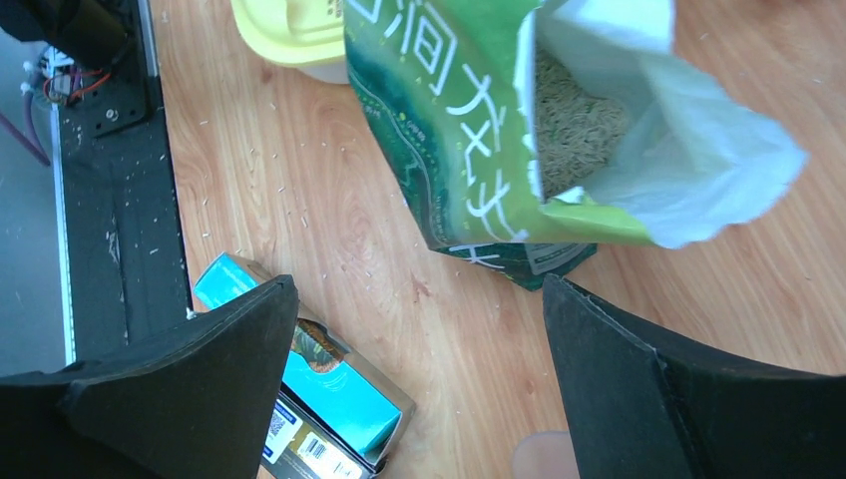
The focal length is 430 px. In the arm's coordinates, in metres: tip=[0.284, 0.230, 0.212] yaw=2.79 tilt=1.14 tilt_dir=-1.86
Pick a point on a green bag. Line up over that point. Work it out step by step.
Green bag: at (703, 164)
Spot straight below the gripper: (454, 322)
Error right in the image ≈ 0.089 m
Error up in the image ≈ 0.033 m
Image right, in the arm's axes = (cos(yaw), sin(yaw)) = (cos(2.79), sin(2.79)) = (-0.939, 0.344)
Image up, in the arm's axes = (-sin(yaw), cos(yaw)) = (-0.344, -0.939)
Move = error right × image right + error up × image up = 0.089 × (-0.939, 0.344) + 0.033 × (-0.344, -0.939) = (-0.095, 0.000) m
New position = tip + move = (0.284, 0.230) + (-0.095, 0.000) = (0.189, 0.230) m
Length of the move = √((-0.095)² + 0.000²) = 0.095 m
Lined up before moving (within 0.02 m)? 0.095 ≥ 0.02, so no
